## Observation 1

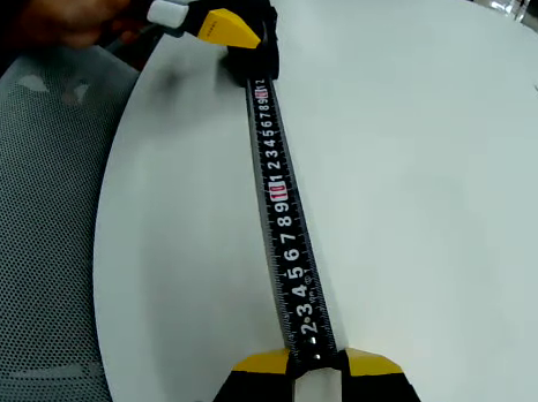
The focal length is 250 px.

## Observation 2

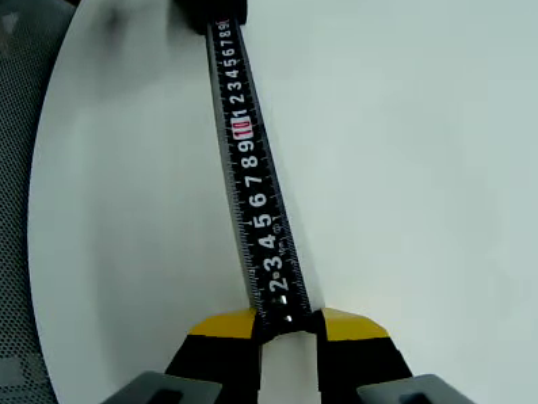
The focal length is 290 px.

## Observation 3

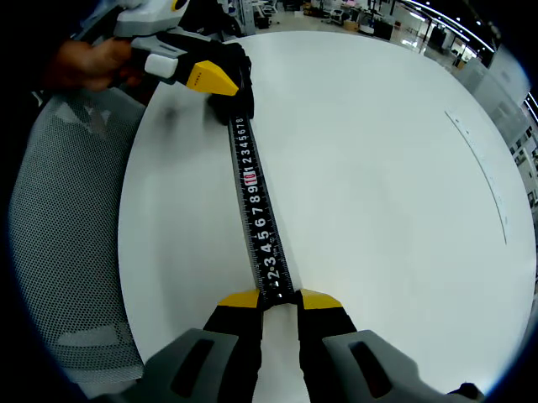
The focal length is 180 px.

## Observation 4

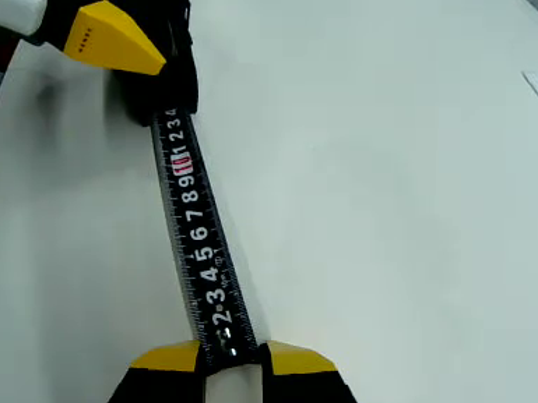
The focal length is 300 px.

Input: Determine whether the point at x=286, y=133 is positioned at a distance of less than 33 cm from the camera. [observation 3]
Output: yes
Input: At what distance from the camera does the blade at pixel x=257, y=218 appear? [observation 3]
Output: about 13.5 cm
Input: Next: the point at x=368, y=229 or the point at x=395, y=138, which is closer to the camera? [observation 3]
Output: the point at x=368, y=229
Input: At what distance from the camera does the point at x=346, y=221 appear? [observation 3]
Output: about 14.4 cm
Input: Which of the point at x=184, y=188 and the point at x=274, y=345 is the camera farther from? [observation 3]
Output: the point at x=184, y=188
